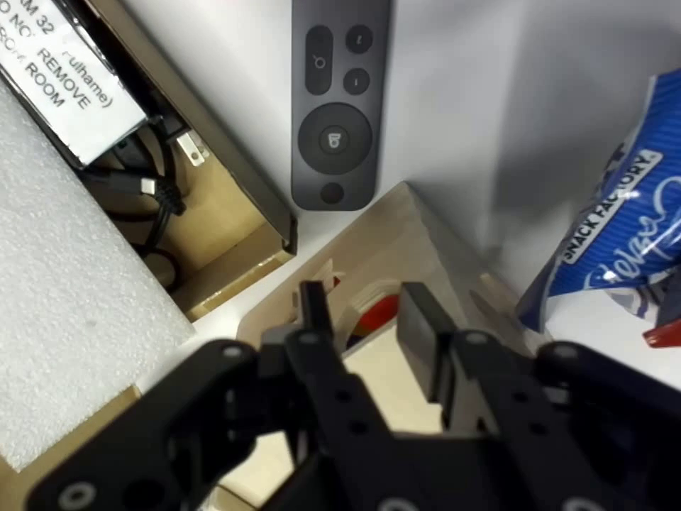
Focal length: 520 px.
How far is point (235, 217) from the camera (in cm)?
30.5
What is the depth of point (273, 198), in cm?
29.1
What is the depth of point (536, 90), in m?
0.261
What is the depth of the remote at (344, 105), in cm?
26.6
